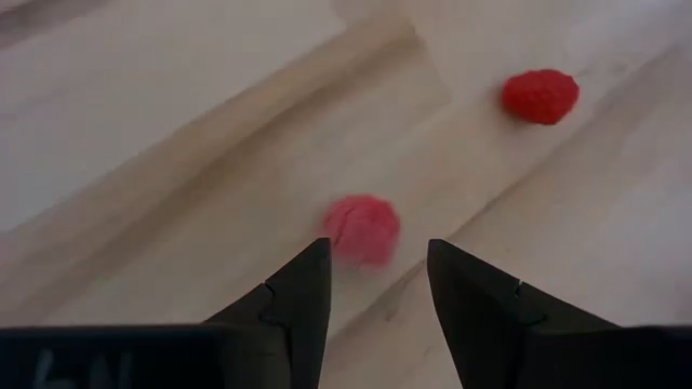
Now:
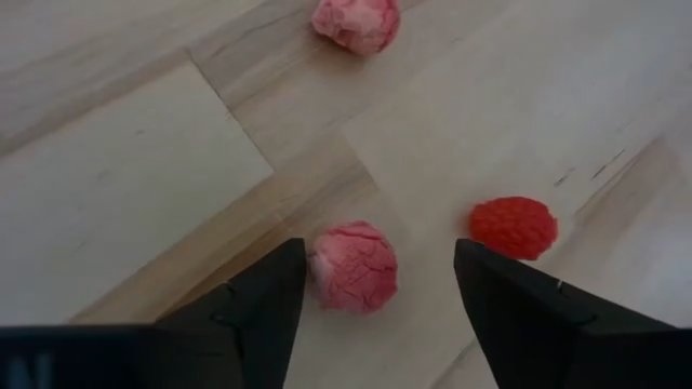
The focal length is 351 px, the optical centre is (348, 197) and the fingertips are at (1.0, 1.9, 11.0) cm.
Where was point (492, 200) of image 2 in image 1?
[524, 72]
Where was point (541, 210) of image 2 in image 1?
[566, 78]
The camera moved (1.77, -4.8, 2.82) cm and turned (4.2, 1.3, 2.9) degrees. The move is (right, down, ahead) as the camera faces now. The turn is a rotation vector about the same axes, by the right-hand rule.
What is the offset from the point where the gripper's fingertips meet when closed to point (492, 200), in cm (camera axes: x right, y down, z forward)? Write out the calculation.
In image 1: (524, 72)
Lens distortion: small
Without the rotation = (524, 72) rotated by (-4.2, -1.3, -2.9) degrees = (504, 93)
Parallax in y = 93 - 200 = -107 px
Pixels from centre = 93 - 197 = -104 px
Depth = (focal length * move down - pixels from centre * move ahead) / parallax = (351 * (-4.8) - (-104) * 2.82) / (-107) = (-1684.8 - (-293.28)) / (-107) = -1391.52 / (-107) = 13.0 cm
Right of the camera = (x - centre x) * depth / focal length = (492 - 348) * 13.0 / 351 = 5.3 cm
Down from the camera = (y - centre y) * depth / focal length = (200 - 197) * 13.0 / 351 = 0.1 cm
From the fingertips = (right, down, depth) - fingertips = (5.3, 0.1, 13.0) - (1.0, 1.9, 11.0) = (4.3, -1.8, 2.0) cm
Between the fingers? no
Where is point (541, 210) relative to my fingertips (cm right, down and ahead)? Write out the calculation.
In image 1: (566, 78)
Lens distortion: small
Without the rotation = (566, 78) rotated by (-4.2, -1.3, -2.9) degrees = (545, 97)
Parallax in y = 97 - 210 = -113 px
Pixels from centre = 97 - 197 = -100 px
Depth = (focal length * move down - pixels from centre * move ahead) / parallax = (351 * (-4.8) - (-100) * 2.82) / (-113) = (-1684.8 - (-282)) / (-113) = -1402.8 / (-113) = 12.4 cm
Right of the camera = (x - centre x) * depth / focal length = (541 - 348) * 12.4 / 351 = 6.8 cm
Down from the camera = (y - centre y) * depth / focal length = (210 - 197) * 12.4 / 351 = 0.5 cm
From the fingertips = (right, down, depth) - fingertips = (6.8, 0.5, 12.4) - (1.0, 1.9, 11.0) = (5.8, -1.4, 1.4) cm
Between the fingers? no
